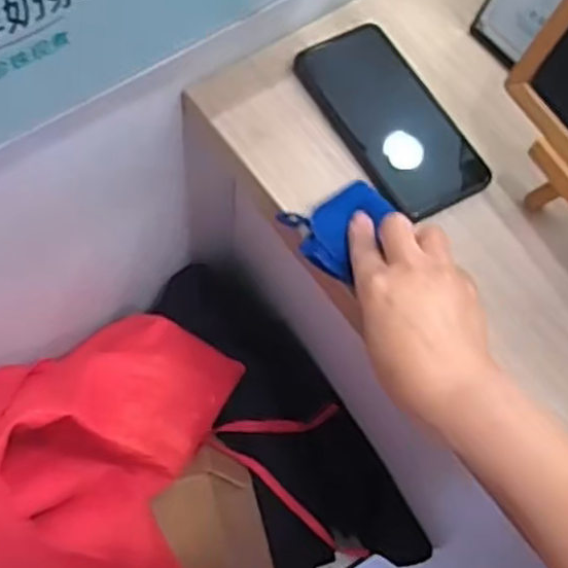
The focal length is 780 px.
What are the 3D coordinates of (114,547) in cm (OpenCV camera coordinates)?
(-14.3, 22.3, 63.5)

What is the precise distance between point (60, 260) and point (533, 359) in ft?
1.285

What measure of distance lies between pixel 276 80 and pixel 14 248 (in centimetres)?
23.8

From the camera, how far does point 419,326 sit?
1.433 ft

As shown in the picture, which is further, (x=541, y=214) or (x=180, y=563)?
(x=180, y=563)

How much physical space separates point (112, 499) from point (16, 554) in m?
0.089

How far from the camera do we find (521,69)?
20.21 inches

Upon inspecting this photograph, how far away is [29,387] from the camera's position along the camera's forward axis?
61.6 centimetres

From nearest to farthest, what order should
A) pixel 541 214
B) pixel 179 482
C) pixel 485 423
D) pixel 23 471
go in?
pixel 485 423, pixel 541 214, pixel 23 471, pixel 179 482

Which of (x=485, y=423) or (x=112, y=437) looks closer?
(x=485, y=423)

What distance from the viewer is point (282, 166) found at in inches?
21.94

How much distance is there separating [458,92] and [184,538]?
43.3 centimetres

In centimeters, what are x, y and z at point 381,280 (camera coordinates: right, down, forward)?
(5.6, -0.2, 45.1)

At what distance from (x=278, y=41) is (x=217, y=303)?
0.968 feet

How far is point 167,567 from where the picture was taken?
2.170 feet

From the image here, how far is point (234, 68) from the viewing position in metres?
0.585

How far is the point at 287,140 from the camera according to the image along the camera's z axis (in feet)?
1.856

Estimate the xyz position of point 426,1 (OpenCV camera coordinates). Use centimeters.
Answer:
(11.0, -21.8, 62.6)

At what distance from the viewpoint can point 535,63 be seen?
50.4cm

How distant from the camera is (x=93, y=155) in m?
0.570

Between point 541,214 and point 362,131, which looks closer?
point 541,214

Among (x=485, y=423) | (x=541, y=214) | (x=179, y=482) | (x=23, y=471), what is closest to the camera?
(x=485, y=423)

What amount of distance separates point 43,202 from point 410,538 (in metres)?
0.505
